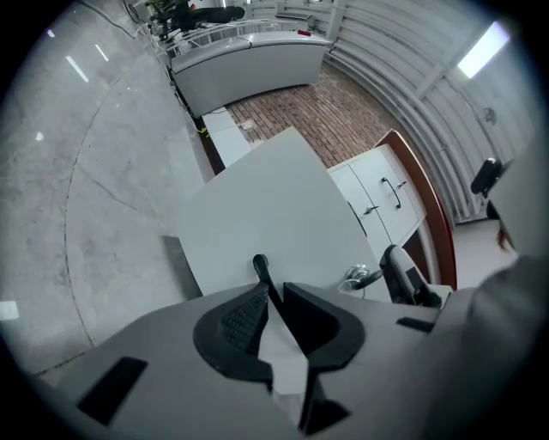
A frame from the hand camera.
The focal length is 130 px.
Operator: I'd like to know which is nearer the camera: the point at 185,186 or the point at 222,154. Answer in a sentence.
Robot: The point at 185,186 is closest.
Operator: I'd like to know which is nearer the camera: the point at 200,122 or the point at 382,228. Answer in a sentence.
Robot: The point at 382,228 is closest.
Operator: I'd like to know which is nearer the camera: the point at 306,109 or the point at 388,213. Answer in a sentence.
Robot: The point at 388,213 is closest.
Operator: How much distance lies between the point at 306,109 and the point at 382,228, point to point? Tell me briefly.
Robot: Around 1.383 m, point to point.
